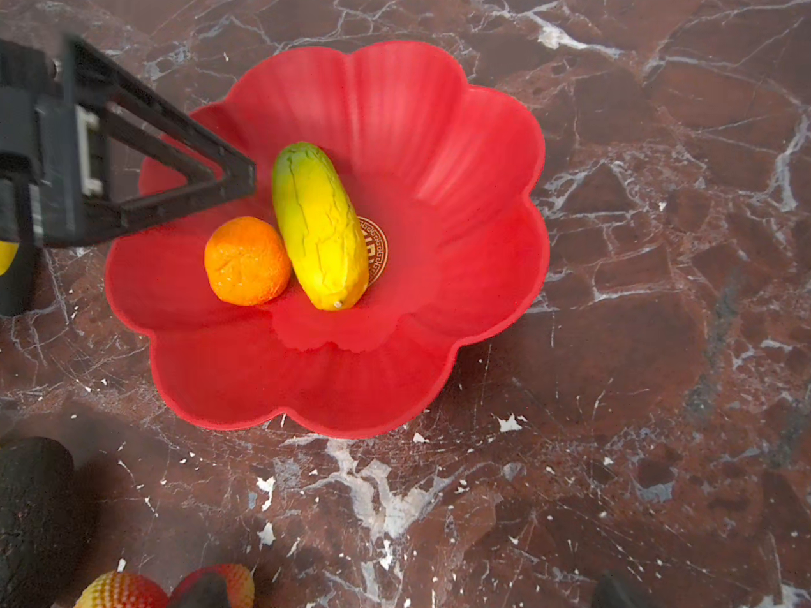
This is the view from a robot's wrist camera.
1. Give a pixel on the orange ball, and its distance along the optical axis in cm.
(x=247, y=261), 26 centimetres
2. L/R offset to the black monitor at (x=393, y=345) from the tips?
I can't spot any black monitor.
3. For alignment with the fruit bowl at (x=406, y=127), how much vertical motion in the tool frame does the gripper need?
Should be 8 centimetres up.
